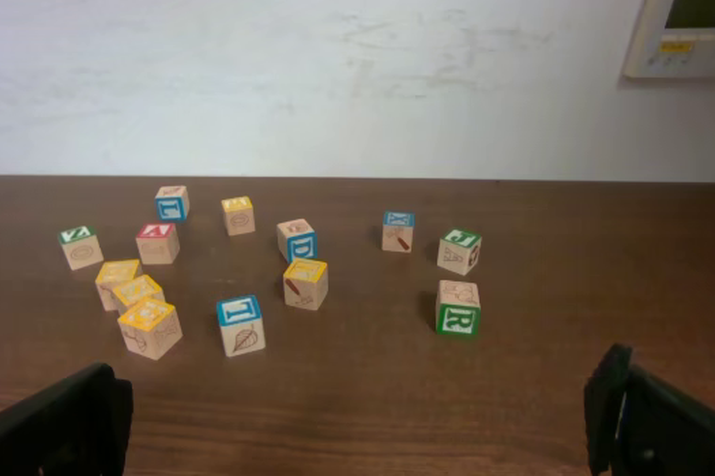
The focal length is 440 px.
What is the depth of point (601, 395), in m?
0.088
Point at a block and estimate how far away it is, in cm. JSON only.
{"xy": [150, 325], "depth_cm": 31.8}
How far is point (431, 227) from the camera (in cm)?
50.3
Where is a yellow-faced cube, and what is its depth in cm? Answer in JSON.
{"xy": [123, 271], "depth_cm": 37.5}
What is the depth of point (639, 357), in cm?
32.8
